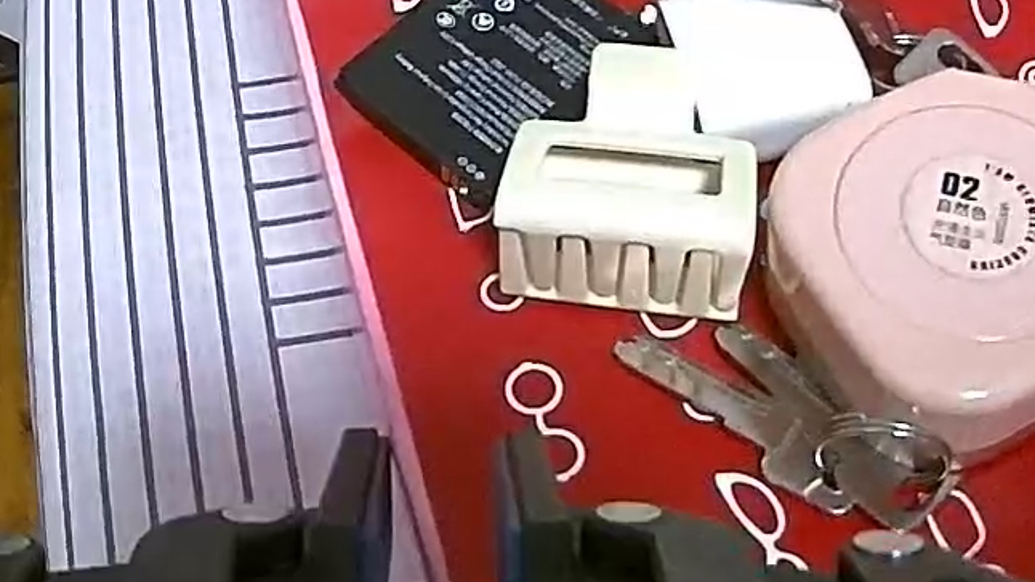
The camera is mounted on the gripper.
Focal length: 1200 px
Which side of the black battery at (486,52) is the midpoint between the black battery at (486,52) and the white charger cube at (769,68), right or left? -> Right
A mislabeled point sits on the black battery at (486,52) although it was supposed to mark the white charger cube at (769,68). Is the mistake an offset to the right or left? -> Left
